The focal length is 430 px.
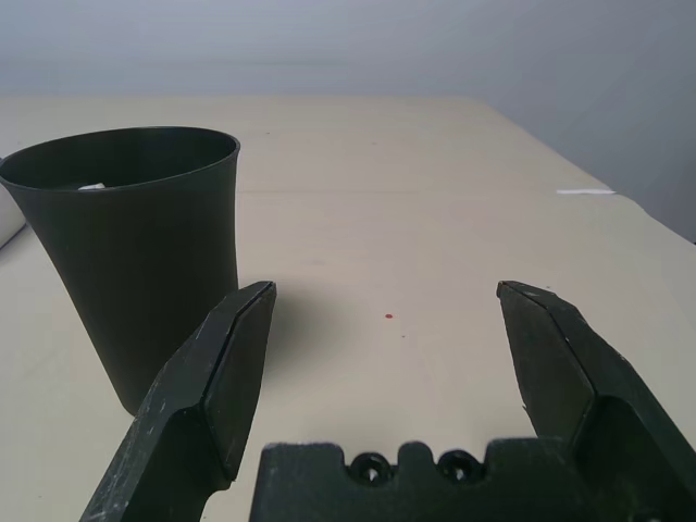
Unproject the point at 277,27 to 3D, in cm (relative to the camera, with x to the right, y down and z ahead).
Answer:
(-17.6, -62.6, 114.6)

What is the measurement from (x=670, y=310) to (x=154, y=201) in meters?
0.29

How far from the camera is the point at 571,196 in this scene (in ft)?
1.40

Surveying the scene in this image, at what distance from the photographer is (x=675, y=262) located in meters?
0.31

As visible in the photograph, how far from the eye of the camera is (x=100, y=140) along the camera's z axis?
0.18m

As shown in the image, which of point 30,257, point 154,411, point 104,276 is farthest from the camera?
point 30,257

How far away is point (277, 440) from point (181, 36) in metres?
1.25

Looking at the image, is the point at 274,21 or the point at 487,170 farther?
the point at 274,21

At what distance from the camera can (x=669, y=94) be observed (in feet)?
4.38

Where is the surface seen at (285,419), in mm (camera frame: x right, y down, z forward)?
(-25, 70, 188)

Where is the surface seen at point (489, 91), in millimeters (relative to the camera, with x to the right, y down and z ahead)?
(443, -508, 1288)

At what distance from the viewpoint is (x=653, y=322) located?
250mm

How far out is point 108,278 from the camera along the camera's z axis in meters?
0.14

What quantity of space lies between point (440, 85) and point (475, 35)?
0.517 feet

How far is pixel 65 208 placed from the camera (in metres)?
0.12

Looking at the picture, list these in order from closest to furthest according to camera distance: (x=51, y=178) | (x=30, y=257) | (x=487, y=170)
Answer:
1. (x=51, y=178)
2. (x=30, y=257)
3. (x=487, y=170)

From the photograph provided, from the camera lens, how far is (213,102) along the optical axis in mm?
829

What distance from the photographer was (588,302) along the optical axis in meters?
0.27

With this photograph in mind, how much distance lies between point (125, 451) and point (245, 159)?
0.48 metres

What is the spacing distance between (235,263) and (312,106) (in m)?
0.69

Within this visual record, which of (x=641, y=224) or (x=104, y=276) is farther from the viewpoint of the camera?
(x=641, y=224)

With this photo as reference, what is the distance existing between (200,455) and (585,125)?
1601 millimetres
